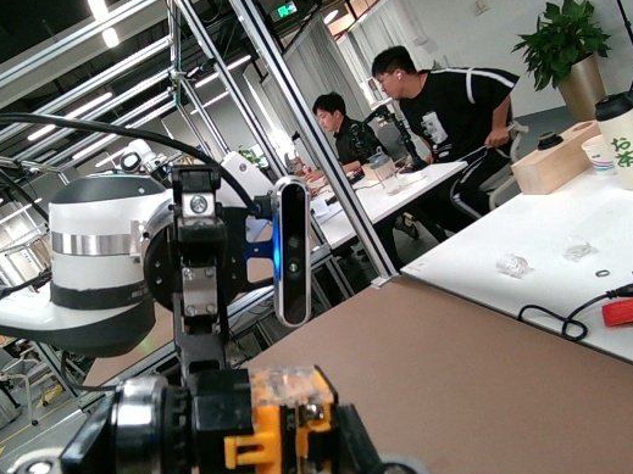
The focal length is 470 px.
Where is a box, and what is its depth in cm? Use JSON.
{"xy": [542, 172], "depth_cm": 124.0}
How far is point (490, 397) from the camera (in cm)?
70.7
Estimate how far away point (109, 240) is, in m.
0.369
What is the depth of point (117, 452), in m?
0.134
